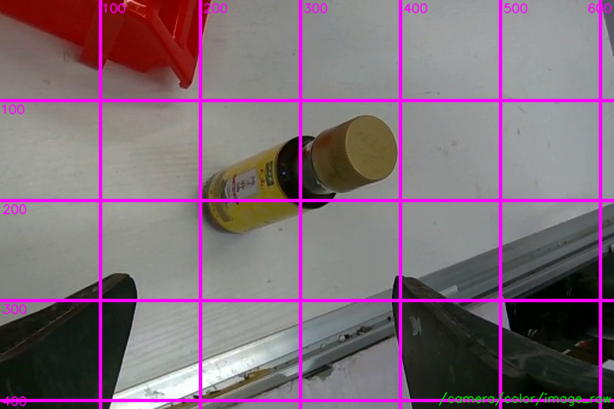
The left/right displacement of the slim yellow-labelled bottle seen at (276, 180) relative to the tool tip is 0.4 cm to the right.
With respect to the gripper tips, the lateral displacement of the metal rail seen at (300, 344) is 2.1 cm to the right.
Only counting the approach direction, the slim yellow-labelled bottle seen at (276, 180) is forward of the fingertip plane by 8.5 cm.
